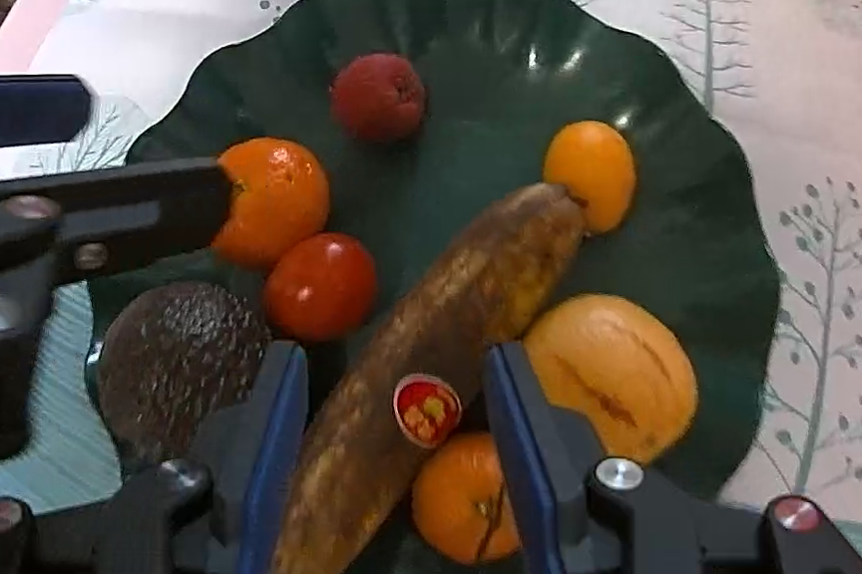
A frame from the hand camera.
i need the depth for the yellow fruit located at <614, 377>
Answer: roughly 13.9cm
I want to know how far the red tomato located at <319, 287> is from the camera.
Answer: roughly 18.7cm
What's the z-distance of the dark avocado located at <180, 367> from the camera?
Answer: roughly 15.8cm
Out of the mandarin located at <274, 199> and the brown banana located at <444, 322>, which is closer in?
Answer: the brown banana
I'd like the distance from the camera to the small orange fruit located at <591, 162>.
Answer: roughly 18.5cm
